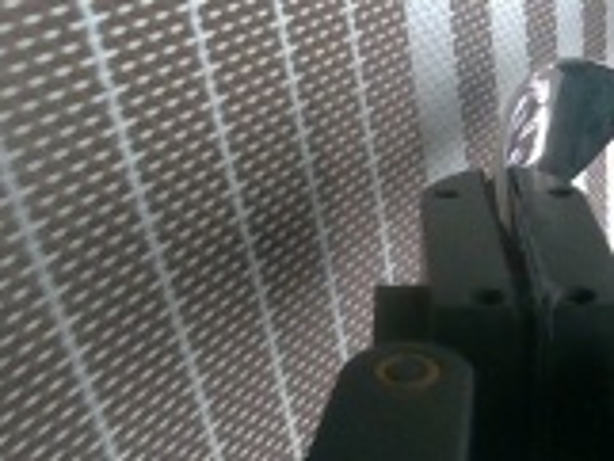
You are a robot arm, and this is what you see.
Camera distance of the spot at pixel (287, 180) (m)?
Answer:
0.106 m
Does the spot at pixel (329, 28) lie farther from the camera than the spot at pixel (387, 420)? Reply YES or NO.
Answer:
YES
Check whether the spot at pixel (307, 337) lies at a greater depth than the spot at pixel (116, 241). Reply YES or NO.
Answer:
YES
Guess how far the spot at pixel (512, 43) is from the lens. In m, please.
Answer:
0.130 m
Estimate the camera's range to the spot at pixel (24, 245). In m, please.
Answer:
0.083 m
